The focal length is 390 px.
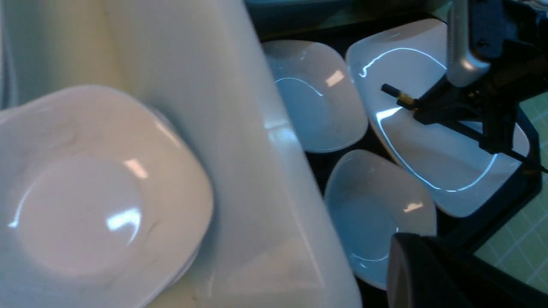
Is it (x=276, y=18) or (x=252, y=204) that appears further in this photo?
(x=276, y=18)

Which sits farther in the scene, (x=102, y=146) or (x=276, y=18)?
(x=276, y=18)

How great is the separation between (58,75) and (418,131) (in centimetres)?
36.3

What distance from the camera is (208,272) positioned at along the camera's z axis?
0.270 meters

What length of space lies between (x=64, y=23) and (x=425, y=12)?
45.3cm

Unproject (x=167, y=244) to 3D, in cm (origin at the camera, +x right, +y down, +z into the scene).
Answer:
(-5.8, 4.6, 20.8)

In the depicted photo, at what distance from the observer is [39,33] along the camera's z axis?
0.994 feet

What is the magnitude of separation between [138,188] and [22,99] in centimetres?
13.4

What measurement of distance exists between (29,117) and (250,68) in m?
0.113

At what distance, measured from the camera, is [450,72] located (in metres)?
0.289

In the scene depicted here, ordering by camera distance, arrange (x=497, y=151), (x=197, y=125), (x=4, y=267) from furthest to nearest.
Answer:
(x=497, y=151), (x=197, y=125), (x=4, y=267)

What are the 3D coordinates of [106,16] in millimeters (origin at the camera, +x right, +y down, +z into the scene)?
(-145, -123, 334)

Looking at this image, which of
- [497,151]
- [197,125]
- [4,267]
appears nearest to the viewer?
[4,267]

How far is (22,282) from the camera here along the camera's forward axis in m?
0.171

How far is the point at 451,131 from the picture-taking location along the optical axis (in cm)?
46.9

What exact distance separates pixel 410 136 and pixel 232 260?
0.282 m

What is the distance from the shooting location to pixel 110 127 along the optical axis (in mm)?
215

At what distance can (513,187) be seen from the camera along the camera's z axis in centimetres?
48.1

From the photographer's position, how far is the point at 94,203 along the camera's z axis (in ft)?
0.674

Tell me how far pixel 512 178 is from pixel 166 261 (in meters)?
0.455

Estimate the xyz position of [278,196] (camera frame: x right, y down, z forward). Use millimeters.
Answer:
(2, 19, 190)

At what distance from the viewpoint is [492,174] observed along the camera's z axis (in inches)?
18.40

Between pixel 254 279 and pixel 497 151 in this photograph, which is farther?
pixel 497 151
